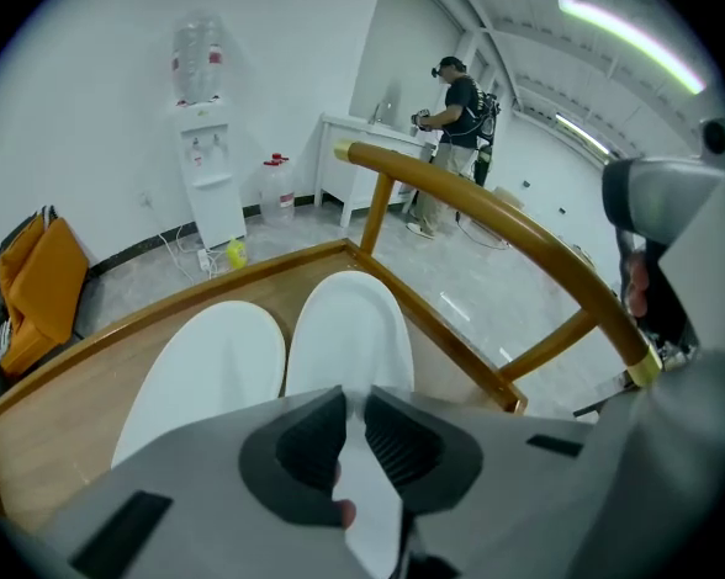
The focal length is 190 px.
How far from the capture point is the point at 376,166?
178mm

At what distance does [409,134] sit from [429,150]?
0.899 ft

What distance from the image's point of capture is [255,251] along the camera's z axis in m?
1.07

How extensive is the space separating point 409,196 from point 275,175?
1.36 m

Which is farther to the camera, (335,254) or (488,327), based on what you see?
(488,327)

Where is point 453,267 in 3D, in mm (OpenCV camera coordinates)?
(802, -194, 1560)

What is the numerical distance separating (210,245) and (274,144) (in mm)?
823

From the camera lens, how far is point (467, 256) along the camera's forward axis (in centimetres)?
176.8

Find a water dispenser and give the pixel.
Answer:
(202,149)

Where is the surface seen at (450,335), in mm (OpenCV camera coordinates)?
(92, 48, 182)

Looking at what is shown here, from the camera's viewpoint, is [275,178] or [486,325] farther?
[486,325]

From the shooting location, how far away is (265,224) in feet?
4.17

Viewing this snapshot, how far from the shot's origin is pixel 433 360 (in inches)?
6.36

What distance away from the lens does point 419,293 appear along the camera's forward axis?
49.16 inches

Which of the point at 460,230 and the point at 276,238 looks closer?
the point at 276,238

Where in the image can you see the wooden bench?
[68,409]

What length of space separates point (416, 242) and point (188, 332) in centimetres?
175.0

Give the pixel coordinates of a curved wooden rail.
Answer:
[517,226]

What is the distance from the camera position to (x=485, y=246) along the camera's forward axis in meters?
2.07

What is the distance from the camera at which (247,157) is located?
3.183 ft
